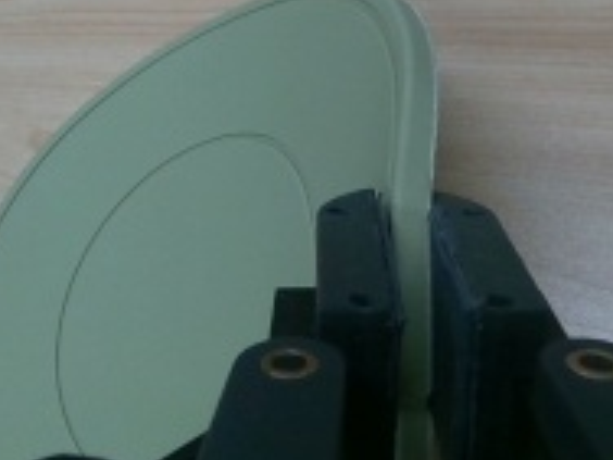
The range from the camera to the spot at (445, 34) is 6.8 inches.
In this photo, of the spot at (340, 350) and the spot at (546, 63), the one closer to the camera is the spot at (340, 350).
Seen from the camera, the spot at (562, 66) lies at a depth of 6.2 inches.
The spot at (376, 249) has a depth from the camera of 3.5 inches.
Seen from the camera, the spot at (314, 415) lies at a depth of 2.5 inches.
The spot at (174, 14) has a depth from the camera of 8.4 inches.
